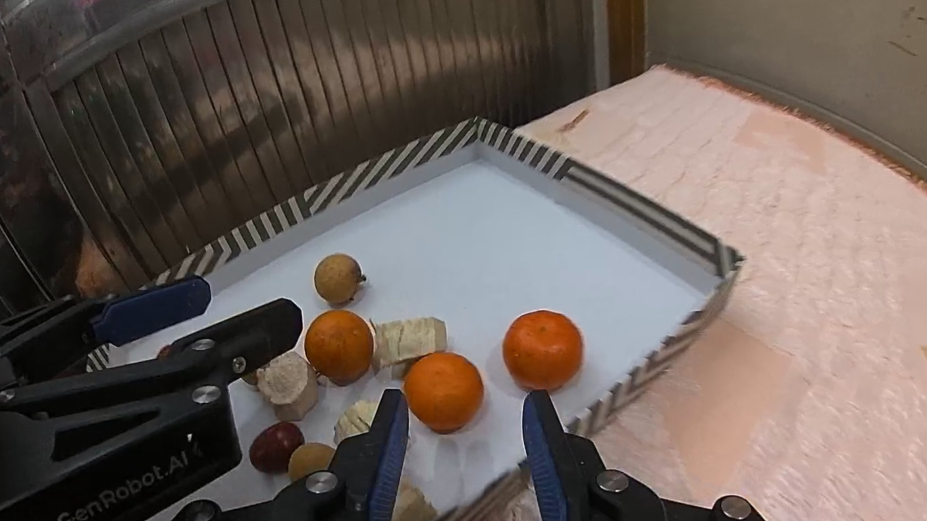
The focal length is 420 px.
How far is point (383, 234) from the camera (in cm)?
27.0
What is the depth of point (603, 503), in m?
0.072
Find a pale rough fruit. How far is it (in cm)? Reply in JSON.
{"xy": [337, 277], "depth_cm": 21.5}
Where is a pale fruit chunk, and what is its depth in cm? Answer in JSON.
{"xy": [287, 380], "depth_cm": 17.6}
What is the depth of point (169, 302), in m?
0.143
